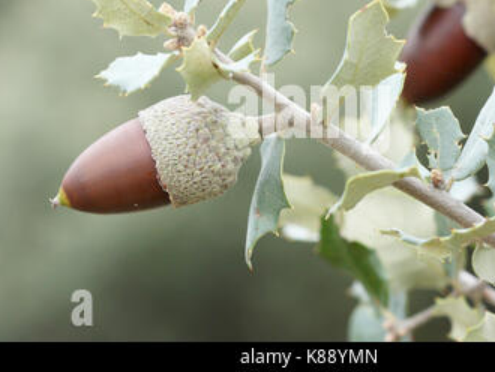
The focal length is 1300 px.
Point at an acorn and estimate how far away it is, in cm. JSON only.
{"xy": [161, 158], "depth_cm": 20.9}
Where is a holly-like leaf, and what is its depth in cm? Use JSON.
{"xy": [279, 6], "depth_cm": 20.8}
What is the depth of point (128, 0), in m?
0.200
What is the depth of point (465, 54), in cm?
29.9
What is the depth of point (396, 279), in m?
0.280
